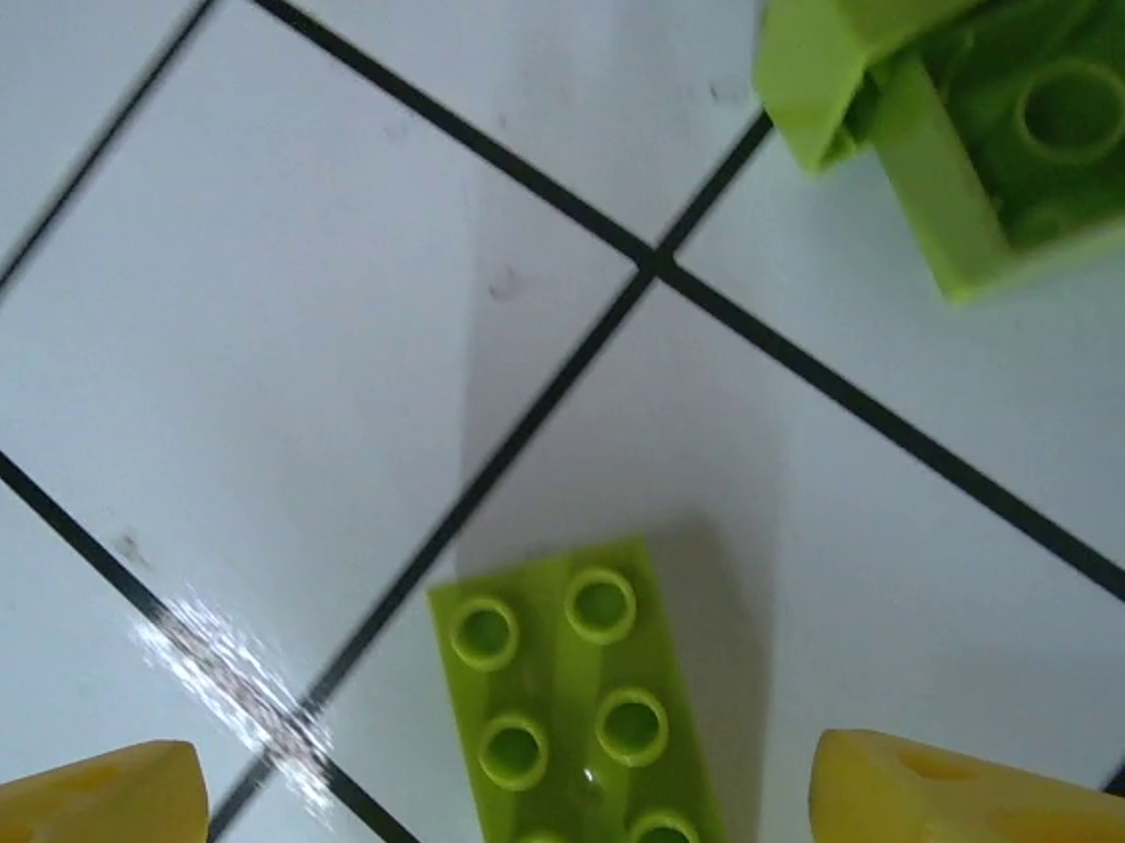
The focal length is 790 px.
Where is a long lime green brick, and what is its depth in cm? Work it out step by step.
Position in the image: (596, 760)
Edges: (475, 799), (700, 744)
Size in pixels = sqrt((700 - 475)**2 + (799 - 744)**2) = 232 px
True size ~ 3.1 cm
Depth = focal length * true size / size in pixels = 790 * 3.1 / 232 = 10.6 cm
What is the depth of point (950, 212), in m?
0.10
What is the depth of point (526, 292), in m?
0.13
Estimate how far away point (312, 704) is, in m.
0.13
